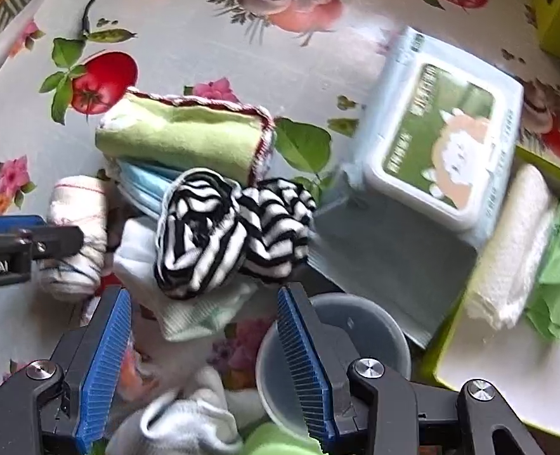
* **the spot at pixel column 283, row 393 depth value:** 16.7 centimeters.
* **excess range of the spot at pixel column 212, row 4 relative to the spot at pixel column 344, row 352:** 21.4 centimeters.
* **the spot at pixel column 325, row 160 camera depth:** 26.0 centimeters.
